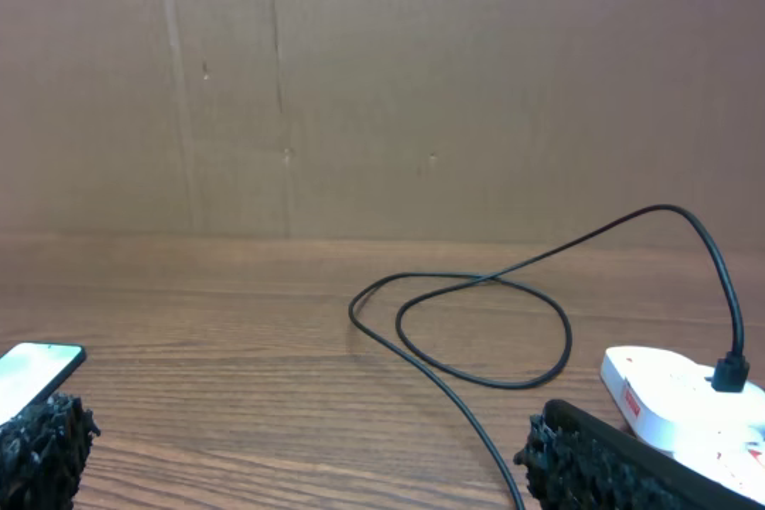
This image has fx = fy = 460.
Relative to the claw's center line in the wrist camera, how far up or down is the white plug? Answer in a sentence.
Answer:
To bring the jaws onto the white plug vertically in the wrist view, the gripper should travel 125 mm down.
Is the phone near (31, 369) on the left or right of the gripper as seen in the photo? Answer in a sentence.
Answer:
With the gripper as reference, the phone near (31, 369) sits to the left.
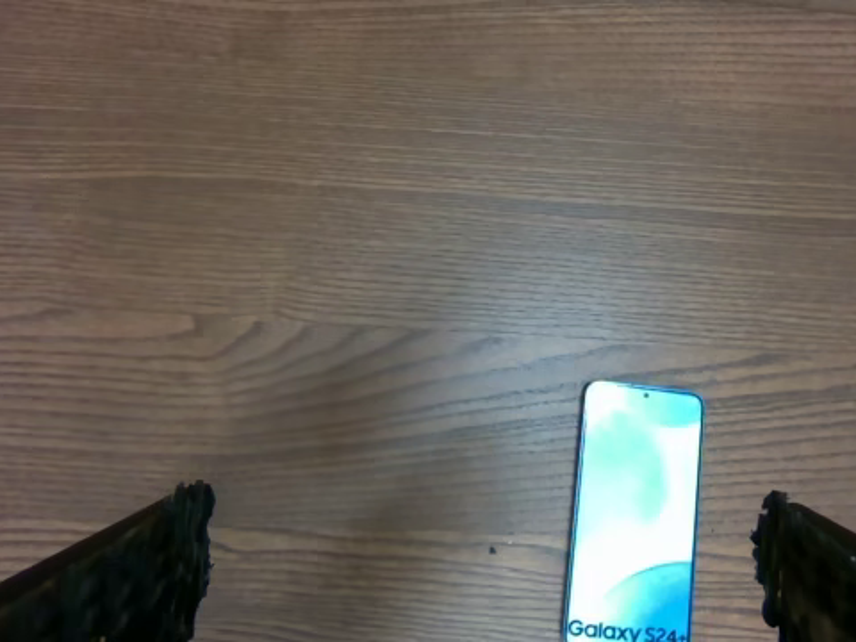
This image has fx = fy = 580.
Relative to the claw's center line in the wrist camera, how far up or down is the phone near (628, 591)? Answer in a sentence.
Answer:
To bring the jaws onto the phone vertically in the wrist view, the gripper should travel 218 mm down.
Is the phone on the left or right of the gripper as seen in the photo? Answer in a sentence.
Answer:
With the gripper as reference, the phone sits to the right.
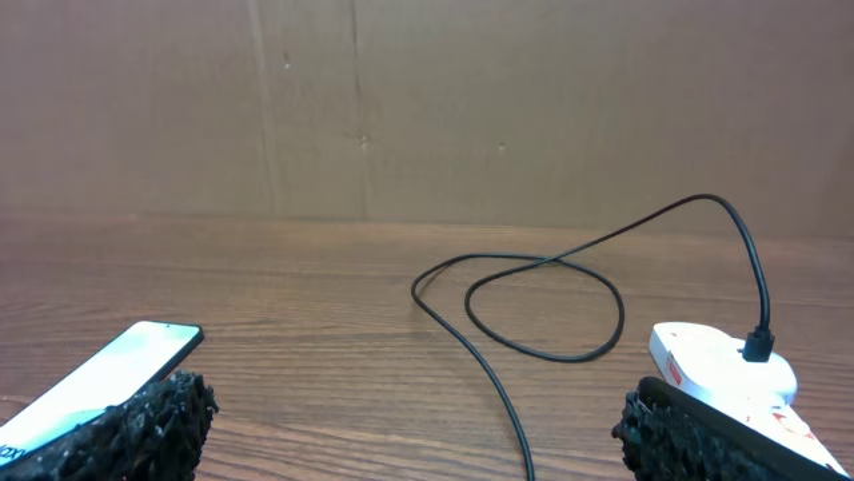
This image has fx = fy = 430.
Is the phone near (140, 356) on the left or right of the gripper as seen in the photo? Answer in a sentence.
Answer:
With the gripper as reference, the phone near (140, 356) sits to the left.
